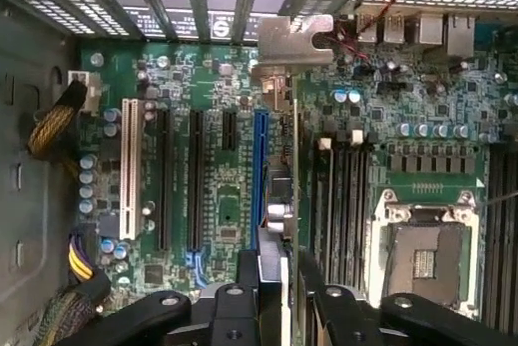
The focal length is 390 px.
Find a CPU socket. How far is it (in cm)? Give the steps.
Position in the image: (423, 256)
Opposite edges: (365, 251), (478, 254)
Size in pixels = √((478 − 365)² + (254 − 251)²) = 113 px
Actual size ≈ 8.0 cm
Distance from the camera = focal length × actual size ÷ size in pixels = 390 × 8.0 ÷ 113 = 27.6 cm
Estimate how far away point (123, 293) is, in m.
0.25
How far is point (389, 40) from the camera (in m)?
0.24
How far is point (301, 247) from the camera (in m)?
0.26
